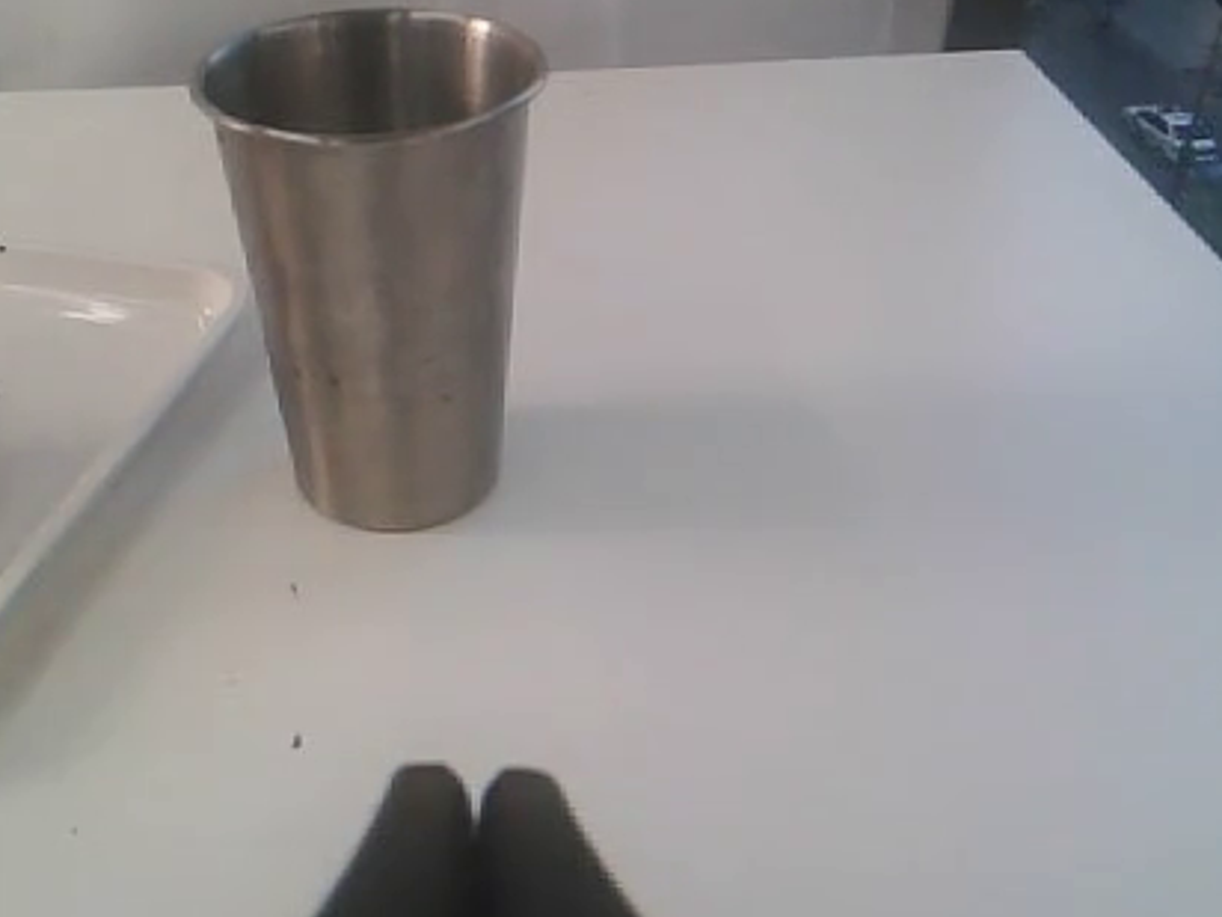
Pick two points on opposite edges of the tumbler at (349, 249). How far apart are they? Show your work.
Actual size ≈ 13.7 cm
Edges: (319, 513), (377, 11)
Apparent size = √((377 − 319)² + (513 − 11)²) = 505 px
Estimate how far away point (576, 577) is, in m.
0.40
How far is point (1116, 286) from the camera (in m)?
0.52
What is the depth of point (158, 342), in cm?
50.9
